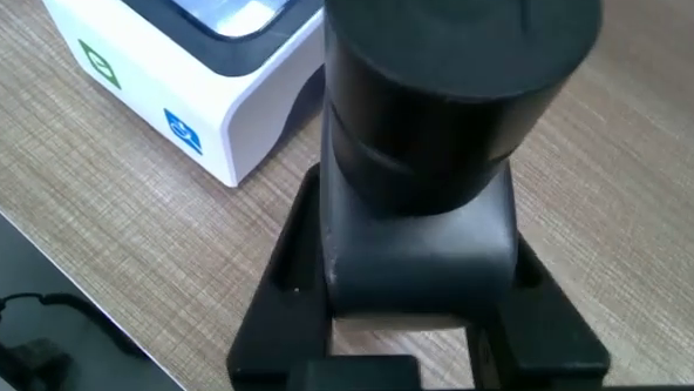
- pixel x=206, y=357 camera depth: 15.4 cm
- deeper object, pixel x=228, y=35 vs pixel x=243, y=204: pixel x=243, y=204
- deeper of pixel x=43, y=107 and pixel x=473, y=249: pixel x=43, y=107
